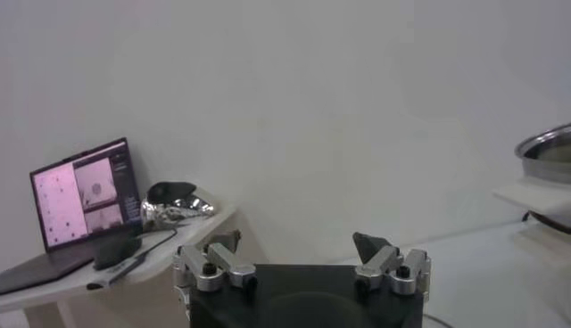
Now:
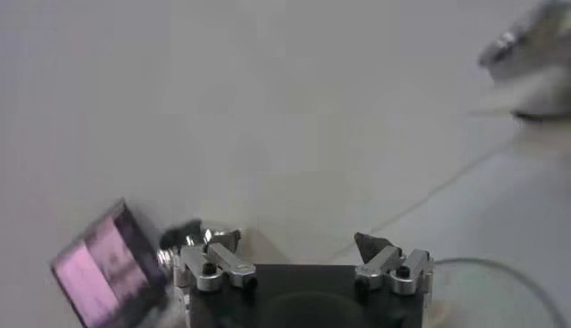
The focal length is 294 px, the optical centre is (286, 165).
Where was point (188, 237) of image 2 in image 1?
[178, 200]
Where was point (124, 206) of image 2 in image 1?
[124, 143]
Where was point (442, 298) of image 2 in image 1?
out of view
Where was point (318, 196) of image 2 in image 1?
[312, 202]
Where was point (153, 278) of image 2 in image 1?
[129, 221]
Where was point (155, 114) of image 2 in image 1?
[186, 68]
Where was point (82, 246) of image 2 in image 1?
[69, 168]
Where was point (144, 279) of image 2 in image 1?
[119, 217]
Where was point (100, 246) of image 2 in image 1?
[87, 173]
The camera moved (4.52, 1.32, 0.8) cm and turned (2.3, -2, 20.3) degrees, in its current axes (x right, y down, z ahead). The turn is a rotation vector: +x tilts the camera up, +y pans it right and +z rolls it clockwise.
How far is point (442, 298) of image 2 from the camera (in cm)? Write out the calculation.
Match in image 1: out of view, so can't triangulate
Depth ≈ 39.2 cm
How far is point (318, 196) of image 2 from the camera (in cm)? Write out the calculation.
Match in image 1: (312, 202)
Lens distortion: small
Without the rotation = (312, 202) rotated by (-2.3, 2, -20.3) degrees = (336, 201)
Parallax in x = 336 - 318 = 18 px
Pixels from centre = 336 - 286 = 50 px
Depth = (focal length * move right - pixels from centre * move ahead) / parallax = (294 * 4.52 - 50 * 0.8) / 18 = (1328.88 - 40) / 18 = 1288.88 / 18 = 71.6 cm
